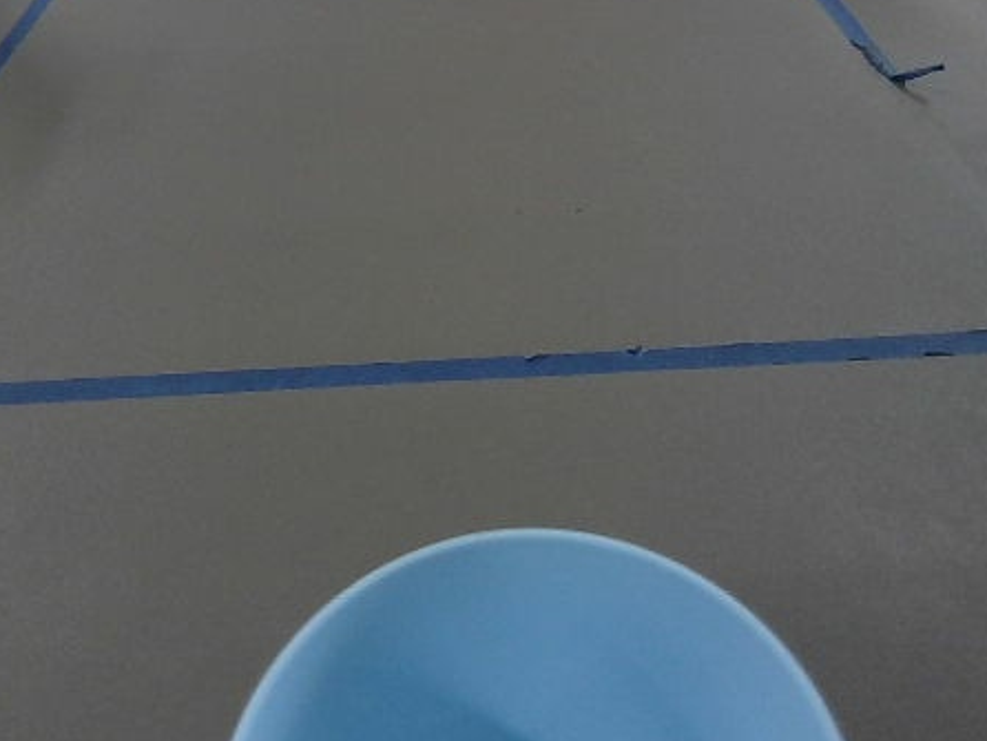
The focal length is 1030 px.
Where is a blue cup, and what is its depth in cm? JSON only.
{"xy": [512, 691], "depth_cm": 16.4}
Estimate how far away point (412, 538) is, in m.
0.26
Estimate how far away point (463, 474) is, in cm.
27.7
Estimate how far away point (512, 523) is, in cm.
26.4
